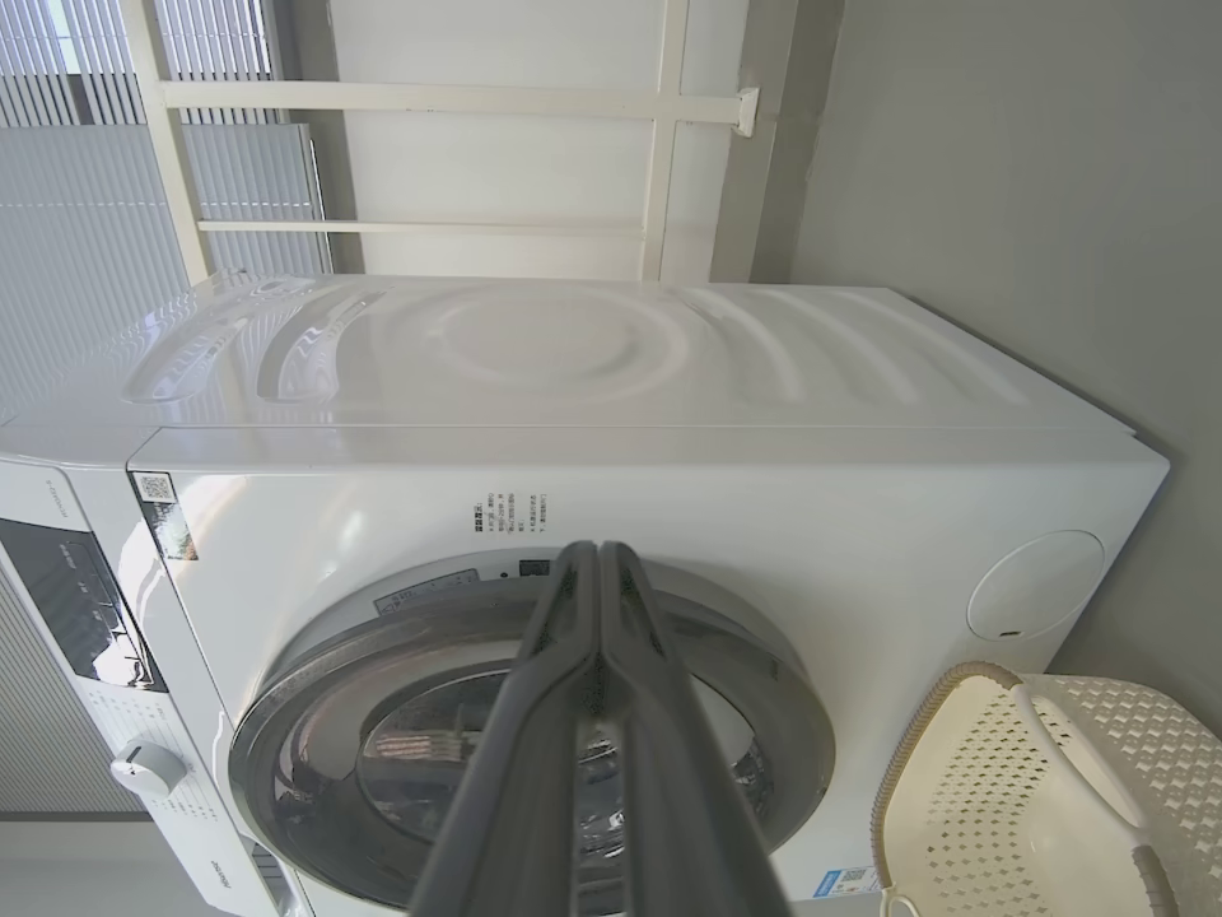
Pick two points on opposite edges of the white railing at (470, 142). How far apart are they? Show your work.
True size ≈ 81.1 cm
Opposite edges: (153, 142), (672, 142)
Apparent size = 672 - 153 = 519 px
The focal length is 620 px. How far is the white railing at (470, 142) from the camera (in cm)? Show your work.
Distance = focal length × true size / apparent size = 620 × 81.1 / 519 = 96.9 cm
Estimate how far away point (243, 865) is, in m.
0.57
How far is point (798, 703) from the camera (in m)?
0.41
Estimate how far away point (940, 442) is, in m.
0.40
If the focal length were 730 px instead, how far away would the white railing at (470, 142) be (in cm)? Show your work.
Distance = focal length × true size / apparent size = 730 × 81.1 / 519 = 114.1 cm
